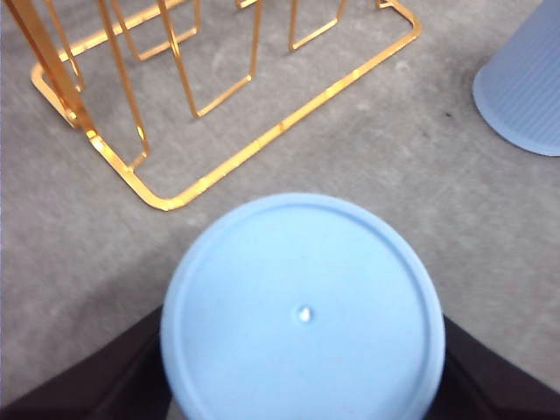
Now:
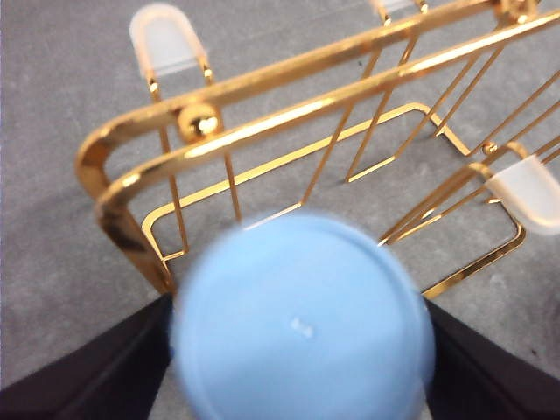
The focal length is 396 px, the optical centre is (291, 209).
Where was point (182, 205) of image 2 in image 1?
[72, 54]
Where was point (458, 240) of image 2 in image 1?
[359, 41]
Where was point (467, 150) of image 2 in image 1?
out of view
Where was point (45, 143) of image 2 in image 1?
out of view
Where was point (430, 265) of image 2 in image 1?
[336, 64]
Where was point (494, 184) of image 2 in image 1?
out of view
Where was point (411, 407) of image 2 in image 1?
moved
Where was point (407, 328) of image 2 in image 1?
moved
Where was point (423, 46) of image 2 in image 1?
out of view
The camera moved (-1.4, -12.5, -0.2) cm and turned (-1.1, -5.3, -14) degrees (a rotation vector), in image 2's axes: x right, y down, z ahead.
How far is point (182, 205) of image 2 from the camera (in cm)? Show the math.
In image 1: (72, 54)
Lens distortion: small
Without the rotation = (72, 54) rotated by (1.1, 5.3, 14) degrees = (158, 9)
Shift in y = 9 − 205 = -196 px
Pixels from centre = 9 − 209 = -200 px
Depth = (focal length × move down − pixels from centre × move ahead) / shift = (396 × (-12.5) − (-200) × (-0.2)) / (-196) = (-4950 − 40) / (-196) = -4990 / (-196) = 25.5 cm
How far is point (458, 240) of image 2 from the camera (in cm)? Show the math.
In image 1: (359, 41)
Lens distortion: small
Without the rotation = (359, 41) rotated by (1.1, 5.3, 14) degrees = (439, 54)
Shift in y = 54 − 240 = -186 px
Pixels from centre = 54 − 209 = -155 px
Depth = (focal length × move down − pixels from centre × move ahead) / shift = (396 × (-12.5) − (-155) × (-0.2)) / (-186) = (-4950 − 31) / (-186) = -4981 / (-186) = 26.8 cm
